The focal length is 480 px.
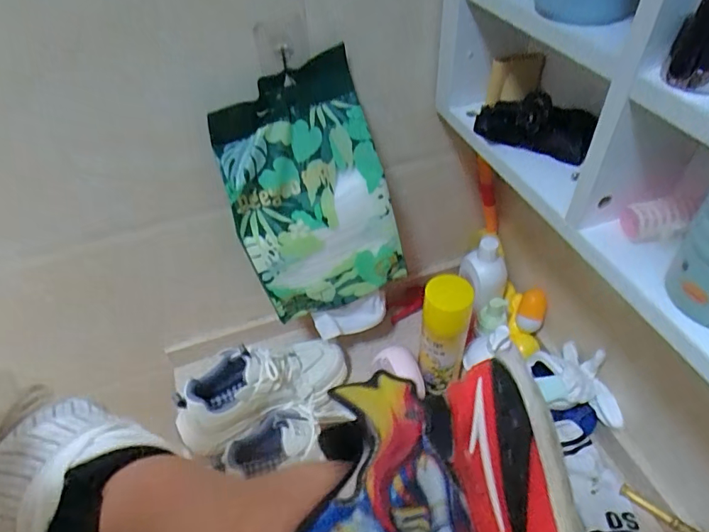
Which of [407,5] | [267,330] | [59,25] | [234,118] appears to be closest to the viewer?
[59,25]

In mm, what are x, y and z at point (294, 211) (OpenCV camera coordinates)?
(-74, -68, 595)

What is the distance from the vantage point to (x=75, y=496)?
0.744 ft

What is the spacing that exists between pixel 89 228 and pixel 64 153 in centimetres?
10.6

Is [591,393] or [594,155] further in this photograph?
[591,393]

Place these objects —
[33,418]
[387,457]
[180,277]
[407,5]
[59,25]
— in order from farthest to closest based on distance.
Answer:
[180,277]
[407,5]
[59,25]
[33,418]
[387,457]

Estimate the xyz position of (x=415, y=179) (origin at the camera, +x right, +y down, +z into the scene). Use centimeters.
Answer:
(9.1, -12.9, 70.7)

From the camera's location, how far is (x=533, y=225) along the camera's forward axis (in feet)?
2.324

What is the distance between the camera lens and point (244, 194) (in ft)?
1.875

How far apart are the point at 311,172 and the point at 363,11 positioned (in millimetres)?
189

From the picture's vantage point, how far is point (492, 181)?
0.726 metres

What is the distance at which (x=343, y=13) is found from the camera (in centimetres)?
51.1

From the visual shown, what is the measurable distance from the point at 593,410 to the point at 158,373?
2.198ft

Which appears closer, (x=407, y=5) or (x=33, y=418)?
(x=33, y=418)

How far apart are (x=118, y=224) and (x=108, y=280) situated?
0.081 m

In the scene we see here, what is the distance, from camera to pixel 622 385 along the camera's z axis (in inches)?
25.04

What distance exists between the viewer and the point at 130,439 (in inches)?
9.96

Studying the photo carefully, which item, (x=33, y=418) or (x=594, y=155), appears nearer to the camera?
(x=33, y=418)

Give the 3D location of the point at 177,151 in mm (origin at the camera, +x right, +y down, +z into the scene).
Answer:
(-211, -136, 566)

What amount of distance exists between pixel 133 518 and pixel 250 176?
1.397 feet

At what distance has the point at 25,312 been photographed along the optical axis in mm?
654

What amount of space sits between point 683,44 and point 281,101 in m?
0.377

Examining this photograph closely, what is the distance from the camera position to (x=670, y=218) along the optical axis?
41.3 cm
